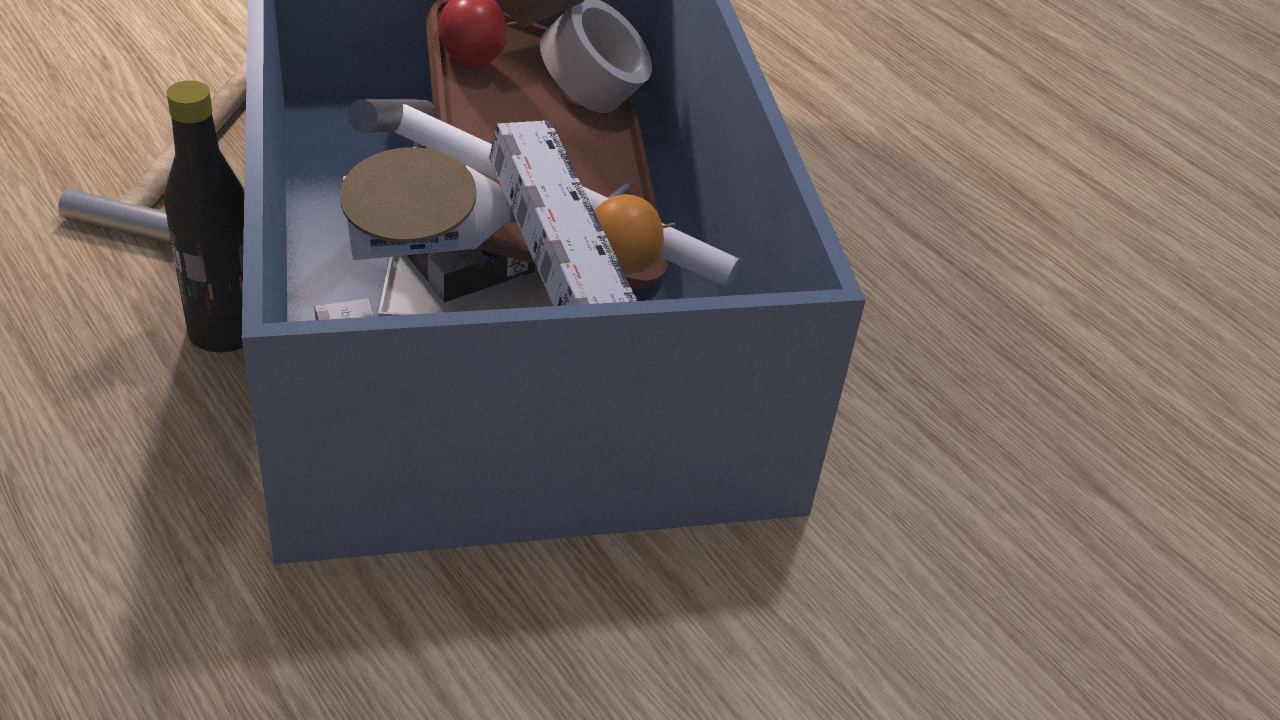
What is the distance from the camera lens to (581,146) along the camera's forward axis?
131.9cm

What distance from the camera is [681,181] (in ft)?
4.53

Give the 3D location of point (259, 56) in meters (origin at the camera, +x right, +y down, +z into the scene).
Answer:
(-0.292, -0.233, 1.086)

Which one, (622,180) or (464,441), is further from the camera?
(622,180)

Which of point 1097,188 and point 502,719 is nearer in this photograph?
point 502,719

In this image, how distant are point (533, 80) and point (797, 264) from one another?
0.42 m

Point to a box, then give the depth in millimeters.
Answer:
[556,216], 1055 millimeters

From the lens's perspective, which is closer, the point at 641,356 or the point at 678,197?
the point at 641,356

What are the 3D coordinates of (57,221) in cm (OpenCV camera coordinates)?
(-52.0, -12.4, 126.3)

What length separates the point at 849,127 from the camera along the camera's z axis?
1.48m

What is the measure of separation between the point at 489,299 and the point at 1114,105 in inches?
30.28

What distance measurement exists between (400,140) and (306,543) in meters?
0.52

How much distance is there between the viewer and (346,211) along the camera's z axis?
1.06 meters

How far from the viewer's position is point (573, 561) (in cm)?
103.6

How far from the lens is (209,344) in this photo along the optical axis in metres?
1.16

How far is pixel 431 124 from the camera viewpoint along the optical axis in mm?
1166

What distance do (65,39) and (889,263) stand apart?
88.1cm

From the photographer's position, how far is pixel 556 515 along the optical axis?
1031mm
